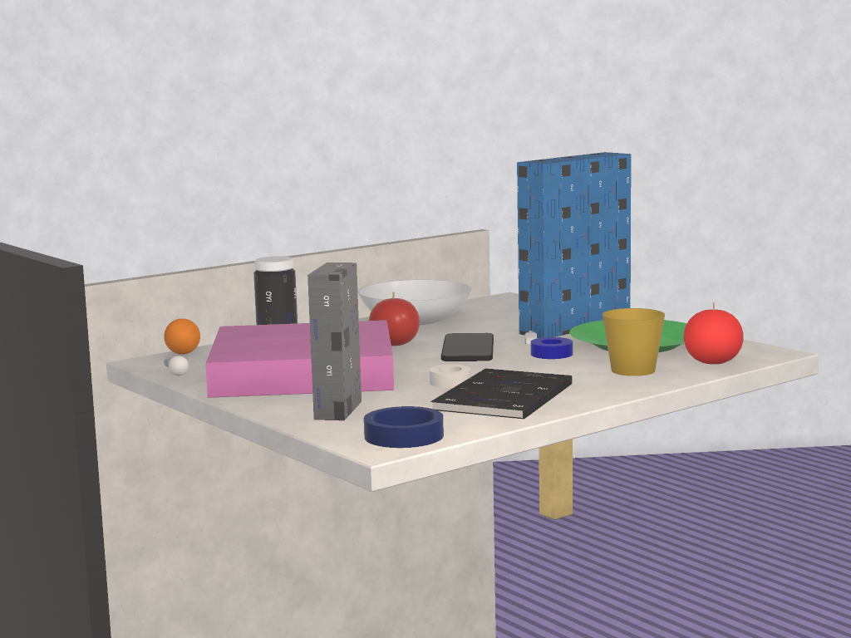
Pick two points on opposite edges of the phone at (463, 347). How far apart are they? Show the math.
Actual size ≈ 7.4 cm
Edges: (443, 347), (493, 347)
Size in the image = 493 - 443 = 50 px
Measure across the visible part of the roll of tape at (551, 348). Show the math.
Actual size ≈ 5.9 cm
Edges: (531, 348), (572, 348)
Size in the image = 572 - 531 = 41 px
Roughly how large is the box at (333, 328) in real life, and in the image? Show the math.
Actual size ≈ 19.6 cm
Edges: (331, 262), (337, 419)
Size in the image = √((337 - 331)² + (419 - 262)²) = 157 px
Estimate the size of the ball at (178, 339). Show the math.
Actual size ≈ 5.0 cm
Edges: (170, 348), (194, 324)
Size in the image = √((194 - 170)² + (348 - 324)²) = 34 px
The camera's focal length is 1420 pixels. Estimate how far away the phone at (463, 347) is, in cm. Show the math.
Distance = focal length × actual size / size in the image = 1420 × 7.4 / 50 = 210.2 cm
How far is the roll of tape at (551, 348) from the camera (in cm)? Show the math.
Distance = focal length × actual size / size in the image = 1420 × 5.9 / 41 = 204.3 cm
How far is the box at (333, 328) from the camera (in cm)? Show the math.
Distance = focal length × actual size / size in the image = 1420 × 19.6 / 157 = 177.3 cm
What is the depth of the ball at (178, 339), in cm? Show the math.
Distance = focal length × actual size / size in the image = 1420 × 5.0 / 34 = 208.8 cm
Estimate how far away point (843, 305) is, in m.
4.512
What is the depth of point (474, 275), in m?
2.601
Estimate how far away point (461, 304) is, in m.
2.303
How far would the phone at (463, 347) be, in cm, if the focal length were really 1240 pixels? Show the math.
Distance = focal length × actual size / size in the image = 1240 × 7.4 / 50 = 183.5 cm
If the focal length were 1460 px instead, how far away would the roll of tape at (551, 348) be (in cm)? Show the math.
Distance = focal length × actual size / size in the image = 1460 × 5.9 / 41 = 210.1 cm
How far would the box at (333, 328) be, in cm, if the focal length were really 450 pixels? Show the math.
Distance = focal length × actual size / size in the image = 450 × 19.6 / 157 = 56.2 cm
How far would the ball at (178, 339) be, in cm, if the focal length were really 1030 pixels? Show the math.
Distance = focal length × actual size / size in the image = 1030 × 5.0 / 34 = 151.5 cm
